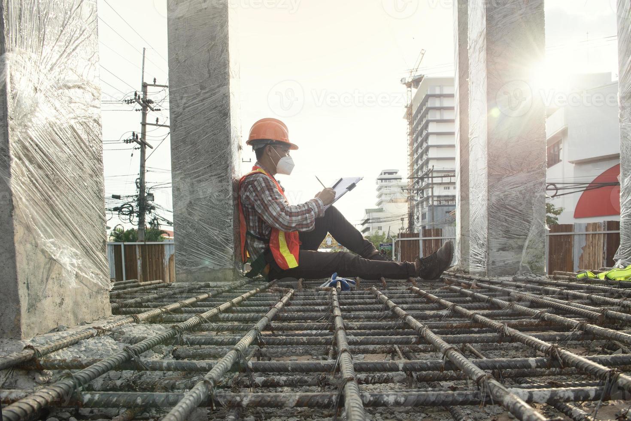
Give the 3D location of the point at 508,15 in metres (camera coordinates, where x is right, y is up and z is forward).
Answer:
(2.22, 2.24, 4.13)

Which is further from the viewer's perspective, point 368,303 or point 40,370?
point 368,303

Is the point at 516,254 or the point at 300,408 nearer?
the point at 300,408

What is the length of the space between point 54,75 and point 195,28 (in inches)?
99.5

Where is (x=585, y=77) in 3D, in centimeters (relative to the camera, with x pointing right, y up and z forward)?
(2262, 1114, 3012)

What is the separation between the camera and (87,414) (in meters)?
1.02

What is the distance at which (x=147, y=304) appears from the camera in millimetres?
2332

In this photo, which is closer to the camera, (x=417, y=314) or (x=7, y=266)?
(x=7, y=266)

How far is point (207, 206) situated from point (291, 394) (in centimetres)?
313

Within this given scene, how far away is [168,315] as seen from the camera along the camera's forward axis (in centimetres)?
201

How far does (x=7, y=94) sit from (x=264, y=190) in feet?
6.24

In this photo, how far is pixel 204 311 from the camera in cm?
211

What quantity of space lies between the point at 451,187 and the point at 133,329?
74.7 metres

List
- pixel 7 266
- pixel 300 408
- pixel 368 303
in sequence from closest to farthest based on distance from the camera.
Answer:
pixel 300 408
pixel 7 266
pixel 368 303

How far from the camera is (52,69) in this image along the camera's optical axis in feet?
5.79

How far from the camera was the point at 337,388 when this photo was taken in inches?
41.9

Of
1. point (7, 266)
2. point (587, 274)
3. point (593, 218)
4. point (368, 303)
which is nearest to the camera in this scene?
point (7, 266)

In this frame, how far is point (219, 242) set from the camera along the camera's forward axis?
12.4ft

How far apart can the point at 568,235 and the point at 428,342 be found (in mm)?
11034

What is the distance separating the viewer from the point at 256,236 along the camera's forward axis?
3420 mm

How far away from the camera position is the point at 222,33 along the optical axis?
3900 millimetres

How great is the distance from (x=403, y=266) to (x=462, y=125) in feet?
11.9

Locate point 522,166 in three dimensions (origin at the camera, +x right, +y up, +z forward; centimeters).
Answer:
(236, 51, 410)
